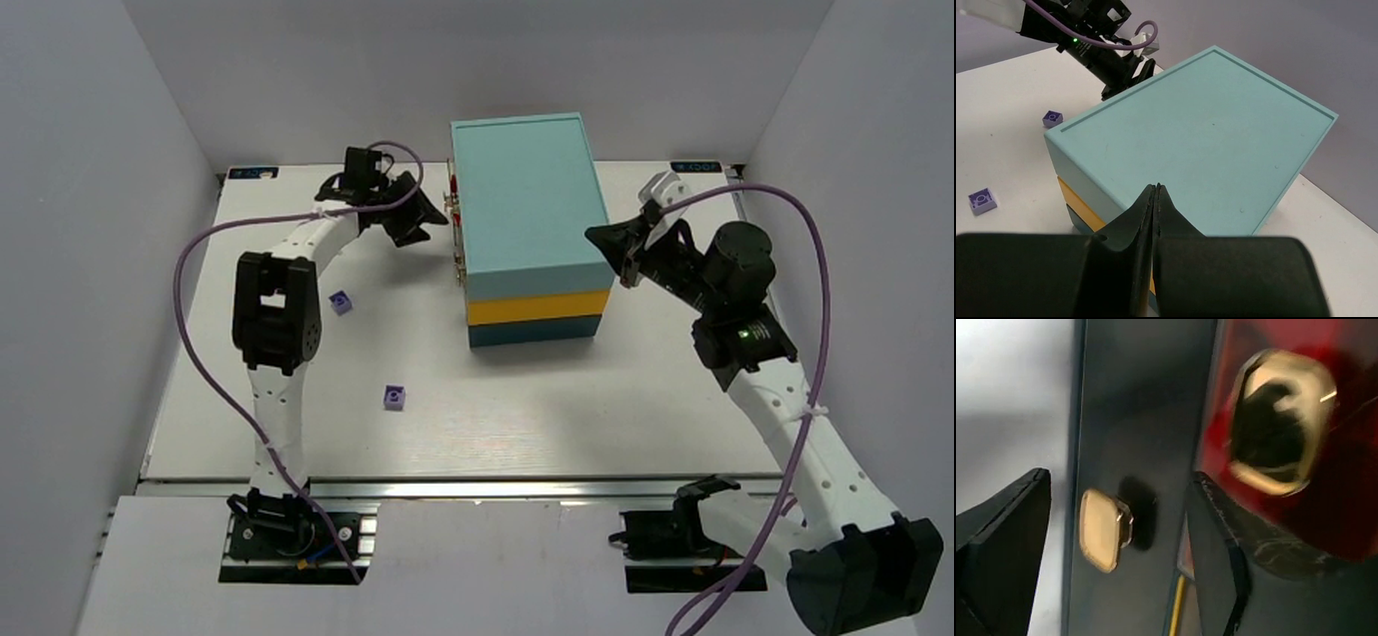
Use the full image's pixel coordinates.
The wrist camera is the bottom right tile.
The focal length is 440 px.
> In this picture, the larger gold handle at (1281, 423) is left of the gripper or right?
Right.
> Report fingertip-to-small gold handle at (1107, 530) range. Give it in cm.
About 6.3 cm.
